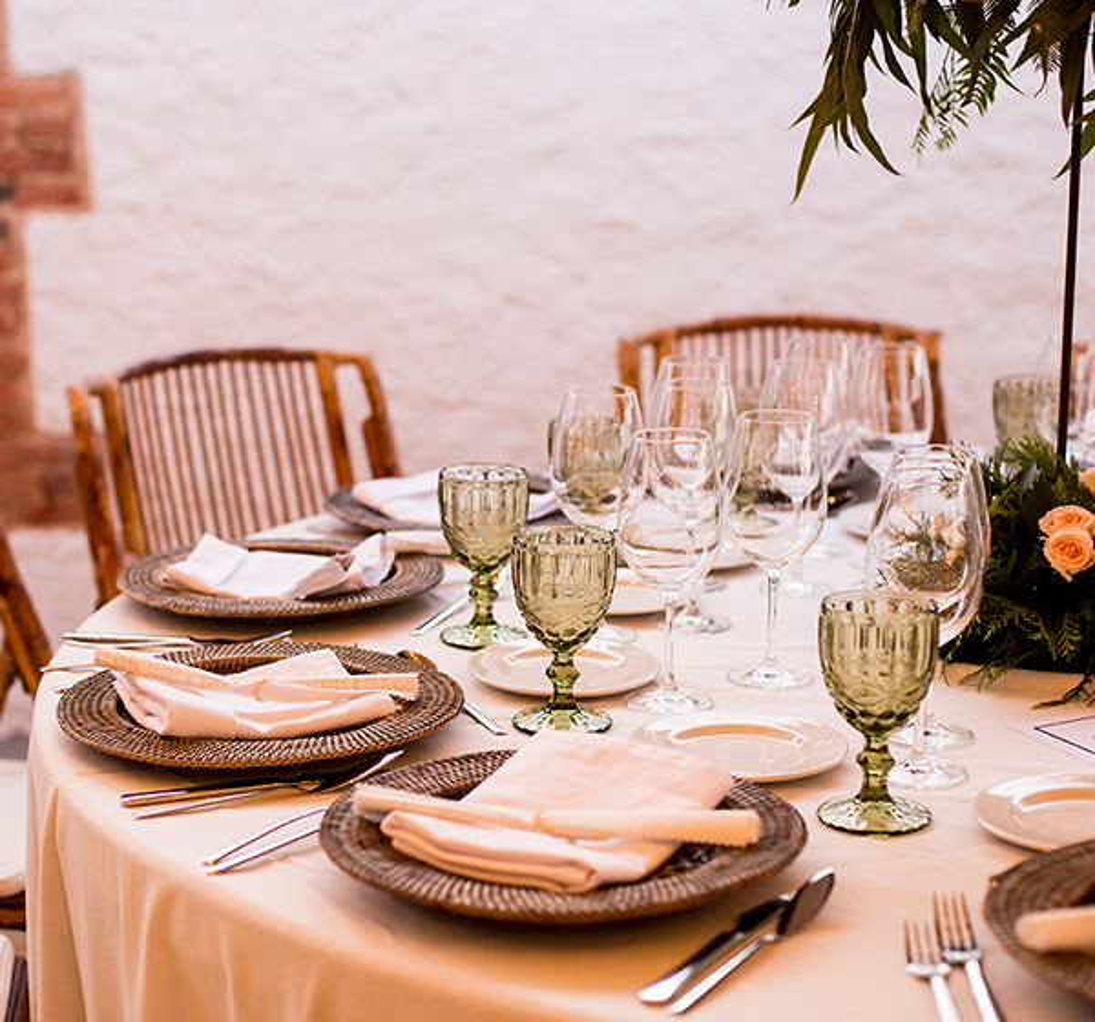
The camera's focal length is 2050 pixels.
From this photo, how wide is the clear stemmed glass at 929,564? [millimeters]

~87 millimeters.

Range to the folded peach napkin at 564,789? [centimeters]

~135.1 centimeters.

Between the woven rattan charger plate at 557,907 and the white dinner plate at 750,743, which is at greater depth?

The white dinner plate.

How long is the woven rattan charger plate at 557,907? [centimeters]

~28.0 centimeters.

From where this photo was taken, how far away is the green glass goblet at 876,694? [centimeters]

~135.9 centimeters.

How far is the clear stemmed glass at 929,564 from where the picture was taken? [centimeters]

~151.4 centimeters.

